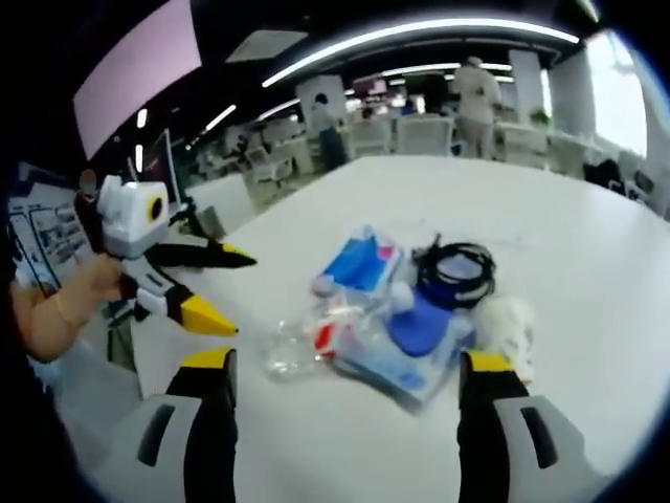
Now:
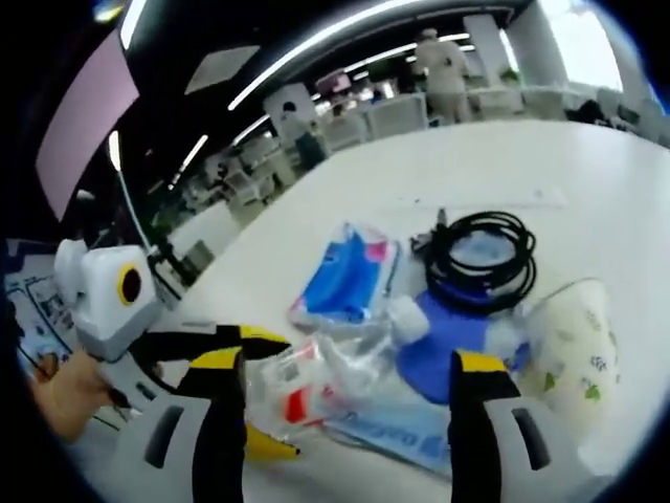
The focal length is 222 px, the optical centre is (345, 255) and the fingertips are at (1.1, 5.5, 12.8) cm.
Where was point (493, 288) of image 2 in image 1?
[461, 293]
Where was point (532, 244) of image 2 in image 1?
[493, 270]
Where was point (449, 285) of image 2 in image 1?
[432, 286]
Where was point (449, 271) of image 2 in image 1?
[434, 277]
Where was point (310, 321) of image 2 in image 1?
[330, 289]
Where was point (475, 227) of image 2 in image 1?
[459, 252]
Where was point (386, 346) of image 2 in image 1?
[383, 311]
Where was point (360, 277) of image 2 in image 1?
[371, 267]
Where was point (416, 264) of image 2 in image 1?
[412, 266]
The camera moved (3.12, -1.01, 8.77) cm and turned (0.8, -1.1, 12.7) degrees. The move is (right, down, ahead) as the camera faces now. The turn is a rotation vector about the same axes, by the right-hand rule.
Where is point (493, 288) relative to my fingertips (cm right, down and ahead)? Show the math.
Same point in image 1: (461, 293)
Lens distortion: too large to triangulate
Depth: about 14.5 cm
Right of the camera: about 11.6 cm
Down from the camera: about 2.6 cm
Offset = (right, down, depth) - fingertips = (11.6, 2.6, 14.5) - (1.1, 5.5, 12.8) = (10.5, -2.9, 1.7) cm
Between the fingers? no
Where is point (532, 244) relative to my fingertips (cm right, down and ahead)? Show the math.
Same point in image 1: (493, 270)
Lens distortion: too large to triangulate
Depth: about 13.4 cm
Right of the camera: about 15.3 cm
Down from the camera: about -0.9 cm
Offset = (right, down, depth) - fingertips = (15.3, -0.9, 13.4) - (1.1, 5.5, 12.8) = (14.2, -6.4, 0.6) cm
Between the fingers? no
